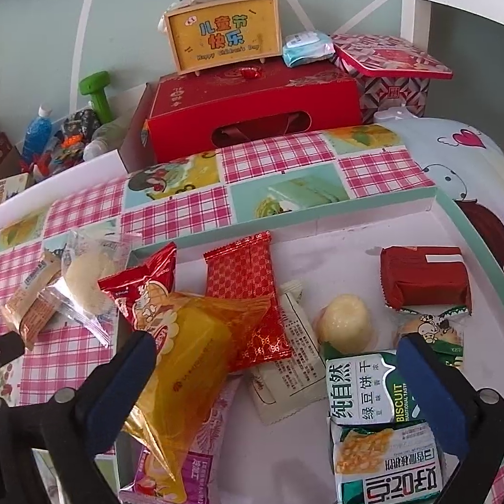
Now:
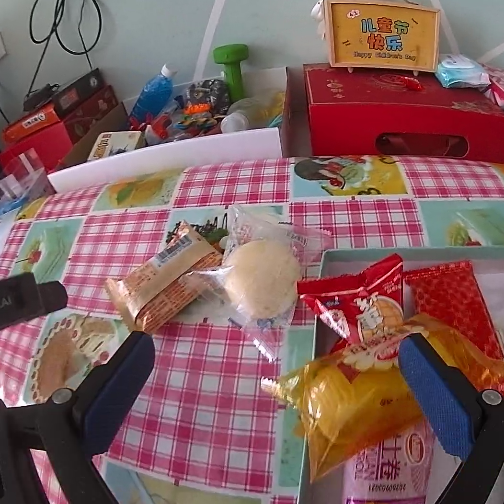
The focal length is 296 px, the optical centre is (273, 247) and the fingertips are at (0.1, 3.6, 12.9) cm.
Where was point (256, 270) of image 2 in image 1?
[77, 277]
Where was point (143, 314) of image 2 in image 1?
[22, 327]
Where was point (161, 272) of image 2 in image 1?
[28, 292]
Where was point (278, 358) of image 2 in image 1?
[110, 344]
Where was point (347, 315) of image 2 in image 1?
[128, 300]
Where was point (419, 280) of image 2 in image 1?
[214, 259]
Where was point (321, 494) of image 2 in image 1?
[131, 447]
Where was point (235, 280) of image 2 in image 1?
[67, 288]
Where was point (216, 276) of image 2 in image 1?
[58, 288]
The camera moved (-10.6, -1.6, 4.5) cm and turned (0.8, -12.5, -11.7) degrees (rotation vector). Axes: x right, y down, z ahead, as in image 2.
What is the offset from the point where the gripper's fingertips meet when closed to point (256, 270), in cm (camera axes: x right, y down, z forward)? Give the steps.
Match in image 1: (77, 277)
Lens distortion: too large to triangulate
Depth by eye ≈ 19.7 cm
Right of the camera = (x − centre x) × depth / focal length = (256 − 273) × 19.7 / 296 = -1.1 cm
Down from the camera = (y − centre y) × depth / focal length = (270 − 247) × 19.7 / 296 = 1.5 cm
From the fingertips = (right, down, depth) − fingertips = (-1.1, 1.5, 19.7) − (0.1, 3.6, 12.9) = (-1.2, -2.1, 6.8) cm
Between the fingers? no
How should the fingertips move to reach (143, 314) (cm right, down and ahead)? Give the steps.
Match in image 1: (22, 327)
Lens distortion: too large to triangulate
Depth by eye ≈ 19.9 cm
Right of the camera ≈ -9.6 cm
Down from the camera ≈ 4.9 cm
From the fingertips = (right, down, depth) − fingertips = (-9.6, 4.9, 19.9) − (0.1, 3.6, 12.9) = (-9.7, 1.3, 7.0) cm
Between the fingers? no
